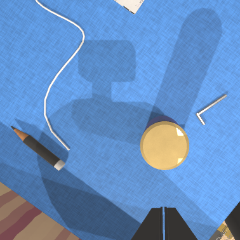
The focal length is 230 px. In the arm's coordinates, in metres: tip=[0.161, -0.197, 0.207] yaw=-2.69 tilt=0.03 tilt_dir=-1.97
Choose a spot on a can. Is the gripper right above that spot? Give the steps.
Can: at (164, 143)
Going straight down, the gripper lands at: (159, 143)
Error right in the picture ≈ 0.006 m
Error up in the picture ≈ 0.001 m
Picture right, in the arm's axes = (cos(yaw), sin(yaw)) = (cos(-2.69), sin(-2.69)) = (-0.900, -0.436)
Picture up, in the arm's axes = (-sin(yaw), cos(yaw)) = (0.436, -0.900)
Move = error right × picture right + error up × picture up = 0.006 × (-0.900, -0.436) + 0.001 × (0.436, -0.900) = (-0.005, -0.004) m
New position = tip + move = (0.161, -0.197) + (-0.005, -0.004) = (0.156, -0.201) m
Length of the move = √((-0.005)² + (-0.004)²) = 0.006 m
Lined up (within 0.02 m)? 0.006 < 0.02, so yes
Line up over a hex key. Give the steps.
Hex key: at (208, 107)
Going straight down, the gripper lands at: (159, 143)
Error right in the picture ≈ 0.091 m
Error up in the picture ≈ 0.044 m
Picture right, in the arm's axes = (cos(yaw), sin(yaw)) = (cos(-2.69), sin(-2.69)) = (-0.900, -0.436)
Picture up, in the arm's axes = (-sin(yaw), cos(yaw)) = (0.436, -0.900)
Move = error right × picture right + error up × picture up = 0.091 × (-0.900, -0.436) + 0.044 × (0.436, -0.900) = (-0.063, -0.079) m
New position = tip + move = (0.161, -0.197) + (-0.063, -0.079) = (0.098, -0.276) m
Length of the move = √((-0.063)² + (-0.079)²) = 0.101 m
Lined up already (within 0.02 m)? 0.101 ≥ 0.02, so no
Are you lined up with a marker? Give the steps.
Marker: at (40, 149)
Going straight down, the gripper lands at: (159, 143)
Error right in the picture ≈ -0.213 m
Error up in the picture ≈ -0.025 m
Picture right, in the arm's axes = (cos(yaw), sin(yaw)) = (cos(-2.69), sin(-2.69)) = (-0.900, -0.436)
Picture up, in the arm's axes = (-sin(yaw), cos(yaw)) = (0.436, -0.900)
Move = error right × picture right + error up × picture up = -0.213 × (-0.900, -0.436) + (-0.025) × (0.436, -0.900) = (0.181, 0.115) m
New position = tip + move = (0.161, -0.197) + (0.181, 0.115) = (0.342, -0.082) m
Length of the move = √(0.181² + 0.115²) = 0.214 m
Lined up (within 0.02 m)? 0.214 ≥ 0.02, so no
